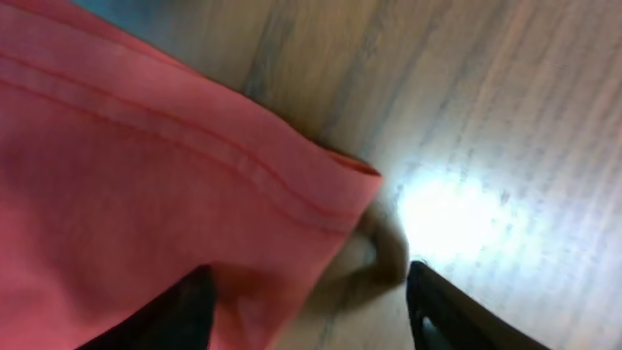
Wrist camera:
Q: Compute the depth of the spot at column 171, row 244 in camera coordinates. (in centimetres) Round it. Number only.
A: 9
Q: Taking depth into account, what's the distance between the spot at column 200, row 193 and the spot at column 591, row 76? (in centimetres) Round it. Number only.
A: 11
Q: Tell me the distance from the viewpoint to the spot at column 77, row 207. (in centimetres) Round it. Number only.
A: 9
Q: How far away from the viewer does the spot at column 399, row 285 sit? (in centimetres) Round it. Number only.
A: 10
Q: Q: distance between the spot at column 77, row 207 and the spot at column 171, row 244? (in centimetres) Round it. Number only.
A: 3
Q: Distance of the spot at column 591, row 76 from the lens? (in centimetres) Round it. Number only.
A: 9
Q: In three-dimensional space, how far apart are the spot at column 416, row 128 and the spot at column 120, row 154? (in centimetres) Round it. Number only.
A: 8
